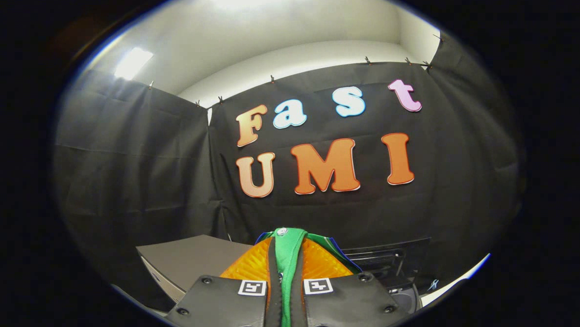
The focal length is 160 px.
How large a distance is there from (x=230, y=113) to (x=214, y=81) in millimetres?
1179

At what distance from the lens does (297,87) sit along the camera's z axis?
1.142 m

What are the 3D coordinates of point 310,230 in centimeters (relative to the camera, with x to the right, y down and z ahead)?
(13.5, 48.3, 93.7)

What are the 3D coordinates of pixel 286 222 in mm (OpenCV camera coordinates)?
(-25, 453, 1019)

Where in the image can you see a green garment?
(287, 254)

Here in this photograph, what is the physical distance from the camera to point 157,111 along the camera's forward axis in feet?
2.992

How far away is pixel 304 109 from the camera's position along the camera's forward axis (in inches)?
42.65

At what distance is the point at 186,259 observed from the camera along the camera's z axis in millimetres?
303

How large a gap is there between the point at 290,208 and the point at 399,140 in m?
0.858

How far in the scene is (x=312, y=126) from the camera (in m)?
1.036

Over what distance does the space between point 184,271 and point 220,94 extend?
2.039 meters

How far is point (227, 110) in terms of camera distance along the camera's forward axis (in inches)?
55.62

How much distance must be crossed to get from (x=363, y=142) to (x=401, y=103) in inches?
17.53

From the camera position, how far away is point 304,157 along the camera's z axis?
1.018 metres

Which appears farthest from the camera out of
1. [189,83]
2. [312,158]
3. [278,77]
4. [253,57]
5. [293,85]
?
[189,83]

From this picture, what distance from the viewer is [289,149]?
42.31 inches

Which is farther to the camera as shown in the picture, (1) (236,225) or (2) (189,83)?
(2) (189,83)

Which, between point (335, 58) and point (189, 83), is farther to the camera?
point (189, 83)
